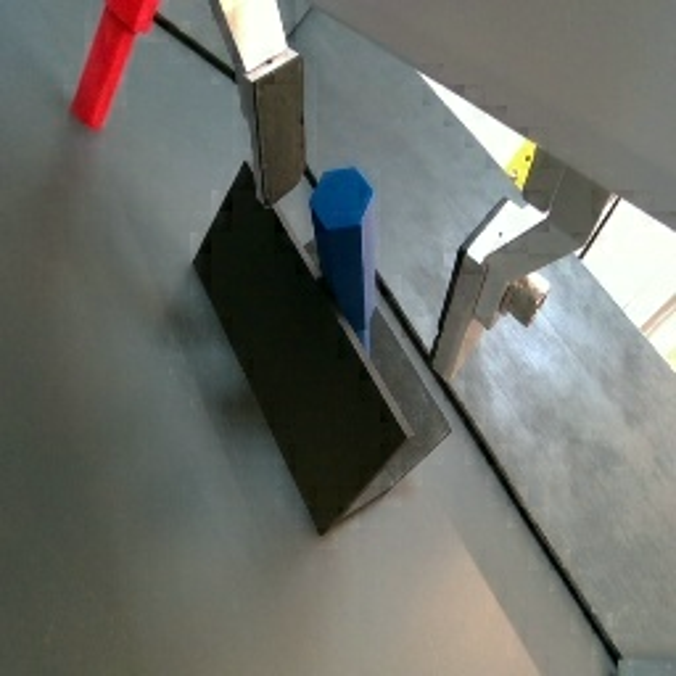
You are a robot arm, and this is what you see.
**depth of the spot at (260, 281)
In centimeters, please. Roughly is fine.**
18 cm

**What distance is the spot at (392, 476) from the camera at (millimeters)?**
209 mm

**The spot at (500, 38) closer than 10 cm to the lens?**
Yes

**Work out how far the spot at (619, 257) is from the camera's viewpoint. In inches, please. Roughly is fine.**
54 in

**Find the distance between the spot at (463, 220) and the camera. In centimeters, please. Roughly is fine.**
44 cm

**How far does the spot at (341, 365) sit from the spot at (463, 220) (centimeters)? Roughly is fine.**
33 cm

